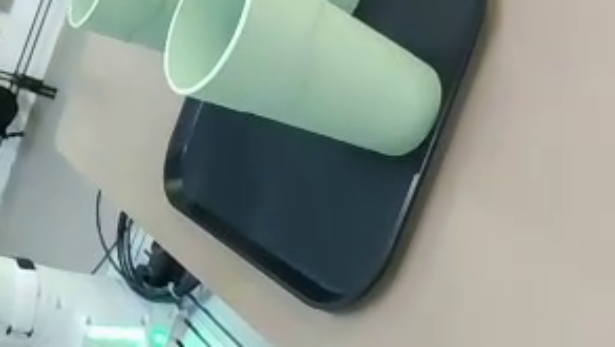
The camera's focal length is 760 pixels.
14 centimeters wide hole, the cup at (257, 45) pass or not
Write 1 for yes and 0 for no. 1
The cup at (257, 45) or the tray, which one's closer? cup
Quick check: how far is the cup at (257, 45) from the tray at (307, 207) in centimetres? 19.6
